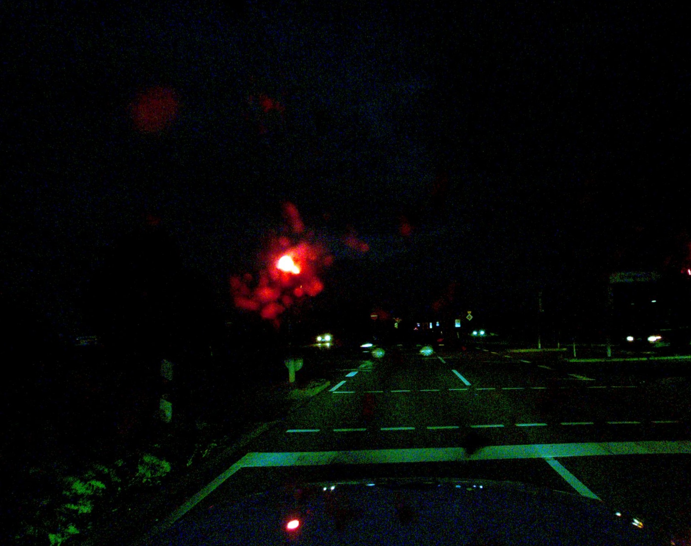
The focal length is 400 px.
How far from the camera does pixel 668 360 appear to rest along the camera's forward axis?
14095 millimetres

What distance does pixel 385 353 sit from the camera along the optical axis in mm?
21016

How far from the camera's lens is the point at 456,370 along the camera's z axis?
13.5 m

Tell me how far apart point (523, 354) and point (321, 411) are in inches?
672

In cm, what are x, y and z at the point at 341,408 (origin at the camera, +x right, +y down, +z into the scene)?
(-7, 257, 749)

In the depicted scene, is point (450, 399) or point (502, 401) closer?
point (502, 401)

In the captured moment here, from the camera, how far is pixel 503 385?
9.65 m

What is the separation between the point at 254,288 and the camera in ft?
122

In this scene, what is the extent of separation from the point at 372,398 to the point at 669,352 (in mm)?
17990

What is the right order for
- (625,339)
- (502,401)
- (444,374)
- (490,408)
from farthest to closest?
(625,339) > (444,374) > (502,401) > (490,408)

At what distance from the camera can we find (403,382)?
36.3ft

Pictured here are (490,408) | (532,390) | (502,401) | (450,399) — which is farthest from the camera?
(532,390)

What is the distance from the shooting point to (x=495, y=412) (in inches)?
257

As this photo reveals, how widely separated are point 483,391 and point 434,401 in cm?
173

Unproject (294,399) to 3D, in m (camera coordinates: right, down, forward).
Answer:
(-1.10, 2.74, 8.78)

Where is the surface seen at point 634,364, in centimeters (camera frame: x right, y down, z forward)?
(1102, 334, 1363)

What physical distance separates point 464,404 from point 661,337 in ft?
63.0

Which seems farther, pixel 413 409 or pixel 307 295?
pixel 307 295

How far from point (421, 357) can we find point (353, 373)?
7.63 m

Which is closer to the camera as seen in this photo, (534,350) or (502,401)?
(502,401)

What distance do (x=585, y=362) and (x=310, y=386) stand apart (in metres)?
12.0

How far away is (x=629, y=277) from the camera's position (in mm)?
16146

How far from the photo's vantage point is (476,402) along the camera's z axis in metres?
7.49
